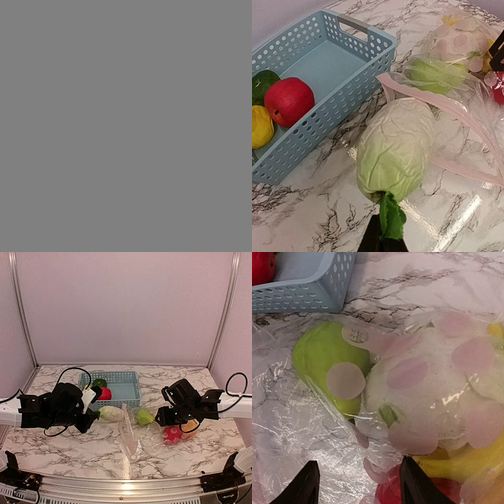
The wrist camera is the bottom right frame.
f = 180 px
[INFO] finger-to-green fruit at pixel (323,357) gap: 0.078 meters.
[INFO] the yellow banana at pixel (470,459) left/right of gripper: Right.
